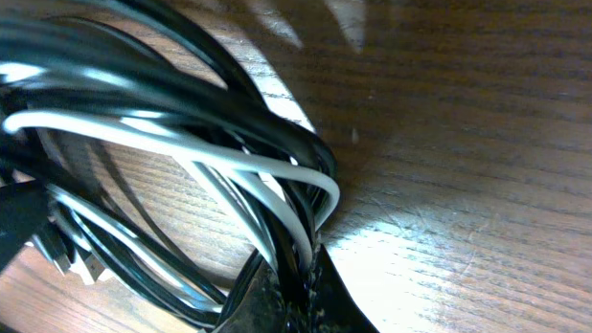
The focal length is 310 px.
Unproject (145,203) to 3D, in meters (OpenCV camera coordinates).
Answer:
(-0.060, 0.015, 0.122)

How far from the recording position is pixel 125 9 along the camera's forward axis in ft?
0.263

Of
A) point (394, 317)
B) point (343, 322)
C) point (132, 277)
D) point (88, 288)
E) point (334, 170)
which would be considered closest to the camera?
point (343, 322)

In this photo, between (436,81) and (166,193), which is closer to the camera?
(436,81)

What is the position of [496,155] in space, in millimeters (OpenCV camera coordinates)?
(45, -3, 71)

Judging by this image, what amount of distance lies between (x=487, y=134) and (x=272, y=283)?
0.191ft

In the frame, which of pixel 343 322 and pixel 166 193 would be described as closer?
pixel 343 322

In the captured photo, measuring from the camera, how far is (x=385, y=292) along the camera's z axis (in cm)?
10.4

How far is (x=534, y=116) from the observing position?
6.5cm

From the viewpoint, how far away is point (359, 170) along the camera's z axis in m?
0.084

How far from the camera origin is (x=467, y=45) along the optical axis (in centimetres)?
6.2

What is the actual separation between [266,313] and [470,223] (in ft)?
0.188

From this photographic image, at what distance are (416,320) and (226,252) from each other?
0.072m

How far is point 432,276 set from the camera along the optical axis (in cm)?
9.4

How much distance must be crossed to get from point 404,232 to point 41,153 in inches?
5.49

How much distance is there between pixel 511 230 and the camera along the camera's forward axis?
0.259ft

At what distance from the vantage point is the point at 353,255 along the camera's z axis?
10.0 centimetres

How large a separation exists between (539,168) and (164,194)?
0.114 metres

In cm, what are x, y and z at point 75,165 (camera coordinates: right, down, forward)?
(-9.1, -0.1, 12.5)

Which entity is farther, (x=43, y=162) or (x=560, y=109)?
(x=43, y=162)

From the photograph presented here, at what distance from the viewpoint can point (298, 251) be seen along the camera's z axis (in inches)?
3.21

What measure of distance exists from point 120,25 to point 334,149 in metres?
0.069

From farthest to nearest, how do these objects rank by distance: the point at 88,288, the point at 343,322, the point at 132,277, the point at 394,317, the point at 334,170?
the point at 88,288 → the point at 132,277 → the point at 394,317 → the point at 334,170 → the point at 343,322
